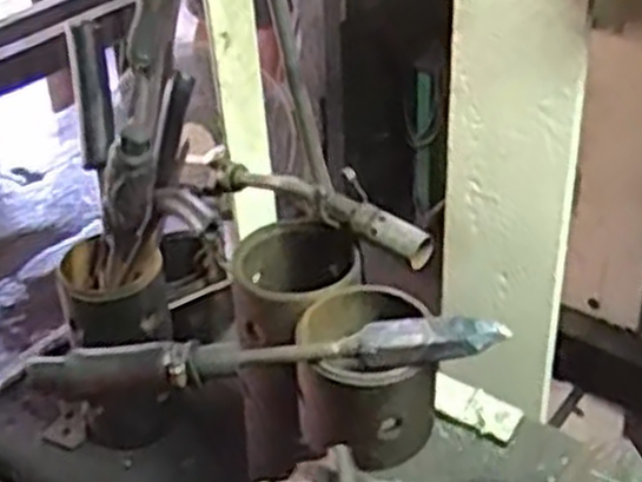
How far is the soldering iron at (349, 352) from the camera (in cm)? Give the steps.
Opposite edges: (27, 380), (510, 334)
Physical span across the view ≈ 28.8 cm
Span in the image = sqrt((510 - 27)^2 + (380 - 334)^2) = 485 px
Focal length ≈ 930 px
Distance from the camera = focal length * physical span / span in the image = 930 * 28.8 / 485 = 55.2 cm
